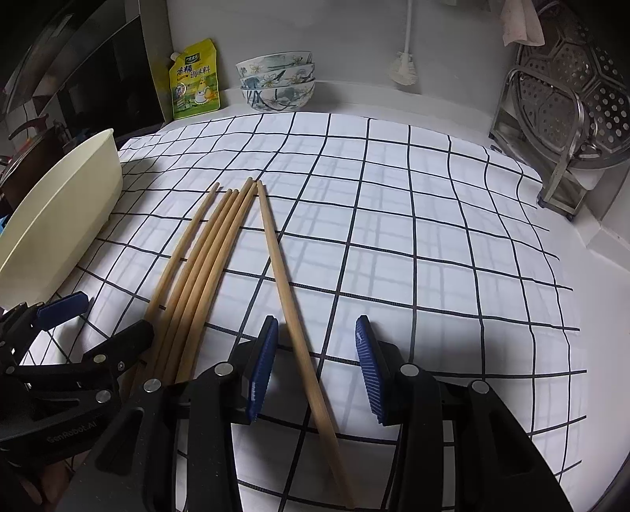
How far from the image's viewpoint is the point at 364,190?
0.200m

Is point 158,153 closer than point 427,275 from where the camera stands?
No

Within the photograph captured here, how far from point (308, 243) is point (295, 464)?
0.135 meters

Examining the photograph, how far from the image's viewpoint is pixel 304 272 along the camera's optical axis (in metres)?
0.151

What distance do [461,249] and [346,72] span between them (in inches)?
14.90

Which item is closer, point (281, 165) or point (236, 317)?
point (236, 317)

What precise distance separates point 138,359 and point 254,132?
279mm

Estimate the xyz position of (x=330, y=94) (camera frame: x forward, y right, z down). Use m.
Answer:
(0.359, 0.027, -0.319)

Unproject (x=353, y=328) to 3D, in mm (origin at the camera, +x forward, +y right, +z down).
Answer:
(129, 20, 33)

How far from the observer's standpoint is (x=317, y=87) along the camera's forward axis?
35.3 cm

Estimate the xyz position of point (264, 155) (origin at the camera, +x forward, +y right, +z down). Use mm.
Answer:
(242, -57, -125)

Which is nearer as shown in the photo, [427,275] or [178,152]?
[427,275]

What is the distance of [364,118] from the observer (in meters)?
0.238

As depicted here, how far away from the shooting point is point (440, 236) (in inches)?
6.57

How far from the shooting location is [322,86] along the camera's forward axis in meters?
0.350

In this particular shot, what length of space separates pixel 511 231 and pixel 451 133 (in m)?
0.237

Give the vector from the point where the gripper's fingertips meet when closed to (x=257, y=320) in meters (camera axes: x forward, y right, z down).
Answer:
(0.003, -0.035, -0.007)

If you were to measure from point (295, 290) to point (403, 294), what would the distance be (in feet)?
0.213

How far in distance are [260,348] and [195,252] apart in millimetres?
102

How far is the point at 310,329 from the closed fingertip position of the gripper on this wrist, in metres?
0.006

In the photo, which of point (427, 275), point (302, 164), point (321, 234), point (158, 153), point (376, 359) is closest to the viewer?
point (376, 359)

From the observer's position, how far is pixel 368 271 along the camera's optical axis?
0.151m

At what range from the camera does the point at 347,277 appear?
149 mm

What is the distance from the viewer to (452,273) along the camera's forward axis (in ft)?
0.481

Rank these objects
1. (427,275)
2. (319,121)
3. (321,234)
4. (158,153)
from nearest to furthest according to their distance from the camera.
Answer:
(427,275) < (321,234) < (319,121) < (158,153)

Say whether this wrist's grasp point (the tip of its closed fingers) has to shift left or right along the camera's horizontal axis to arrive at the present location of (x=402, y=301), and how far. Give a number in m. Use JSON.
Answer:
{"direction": "right", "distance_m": 0.050}

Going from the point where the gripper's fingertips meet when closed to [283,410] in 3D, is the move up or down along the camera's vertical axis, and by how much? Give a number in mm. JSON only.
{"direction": "down", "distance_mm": 33}
